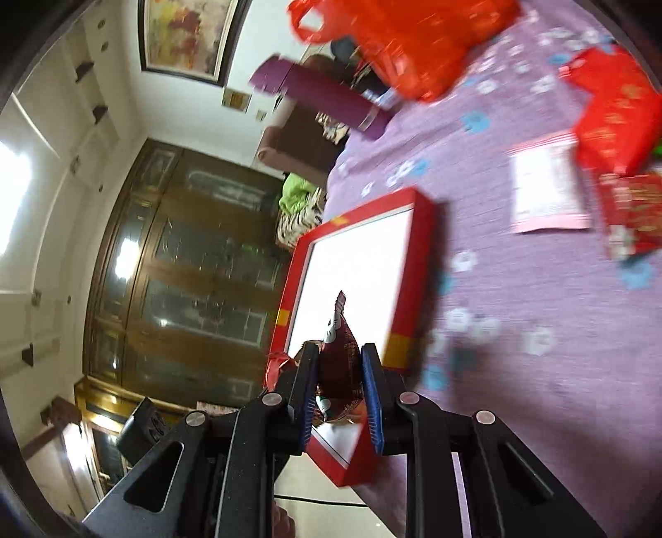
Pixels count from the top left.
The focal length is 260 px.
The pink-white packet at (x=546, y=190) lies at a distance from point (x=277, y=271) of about 320.2cm.
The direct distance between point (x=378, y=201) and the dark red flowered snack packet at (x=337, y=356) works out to 18.2cm.
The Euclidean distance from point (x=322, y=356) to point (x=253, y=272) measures 310.9cm.
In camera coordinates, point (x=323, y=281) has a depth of 35.1cm.
